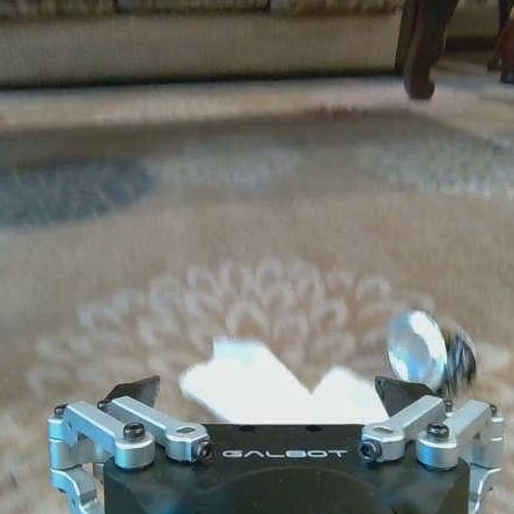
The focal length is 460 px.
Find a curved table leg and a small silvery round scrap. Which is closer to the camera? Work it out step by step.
Curved table leg: at (418, 83), depth ≈ 147.8 cm
Small silvery round scrap: at (431, 353), depth ≈ 35.6 cm
Depths: 35.6 < 147.8
Answer: small silvery round scrap
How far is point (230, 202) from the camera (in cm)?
76.1
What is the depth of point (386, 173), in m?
0.876
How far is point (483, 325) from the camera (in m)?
0.462
